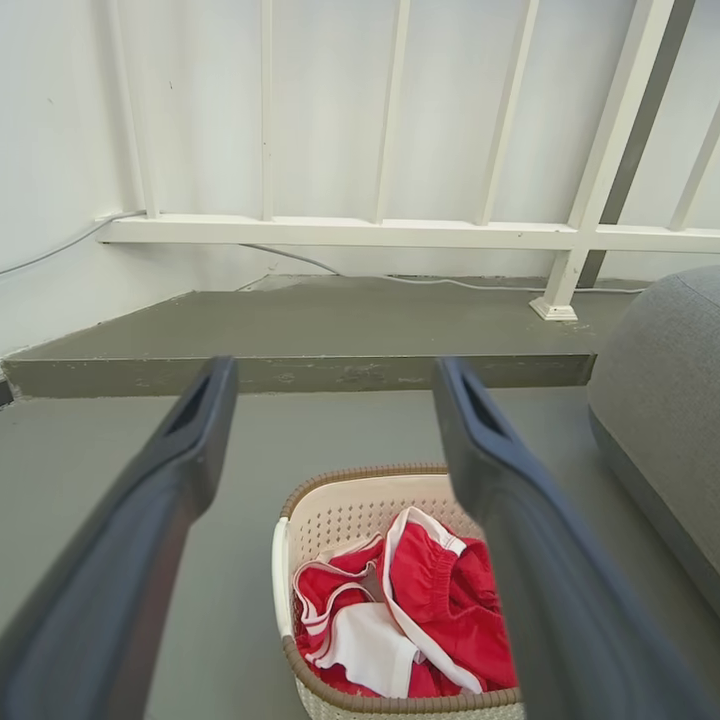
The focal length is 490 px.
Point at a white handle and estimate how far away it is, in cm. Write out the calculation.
Pixel: (281, 578)
Edge pixels: (279, 519), (283, 637)
Size in the image = √((283 - 279)² + (637 - 519)²) = 118 px
Actual size ≈ 10.0 cm
Depth = focal length × actual size / size in the image = 490 × 10.0 / 118 = 41.5 cm
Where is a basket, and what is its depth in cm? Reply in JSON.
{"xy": [343, 506], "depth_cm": 53.7}
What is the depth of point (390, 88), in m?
0.730
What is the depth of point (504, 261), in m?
1.122
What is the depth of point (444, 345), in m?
0.868
